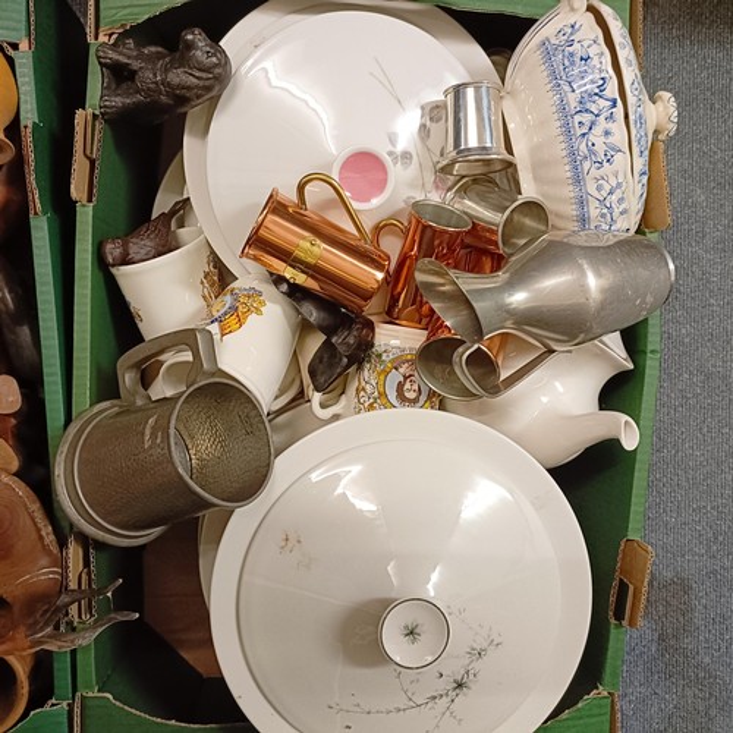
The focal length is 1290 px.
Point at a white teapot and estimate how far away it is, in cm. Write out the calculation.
Position in the image: (559, 403)
Endpoints: (441, 408), (632, 368)
Size in pixels = √((632 - 441)² + (408 - 368)²) = 195 px
True size ≈ 14.3 cm
Depth = focal length × true size / size in pixels = 1290 × 14.3 / 195 = 94.6 cm
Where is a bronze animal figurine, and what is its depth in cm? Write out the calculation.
Position in the image: (160, 76)
Endpoints: (101, 90), (230, 63)
Size in pixels = √((230 - 101)² + (90 - 63)²) = 132 px
True size ≈ 9.5 cm
Depth = focal length × true size / size in pixels = 1290 × 9.5 / 132 = 92.8 cm
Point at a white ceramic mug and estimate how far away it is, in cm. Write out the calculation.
Position in the image: (255, 336)
Endpoints: (244, 276), (270, 411)
Size in pixels = √((270 - 244)² + (411 - 276)²) = 137 px
True size ≈ 9.9 cm
Depth = focal length × true size / size in pixels = 1290 × 9.9 / 137 = 93.2 cm
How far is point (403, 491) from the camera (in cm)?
90.8
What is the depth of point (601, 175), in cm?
90.4
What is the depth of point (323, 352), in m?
0.94
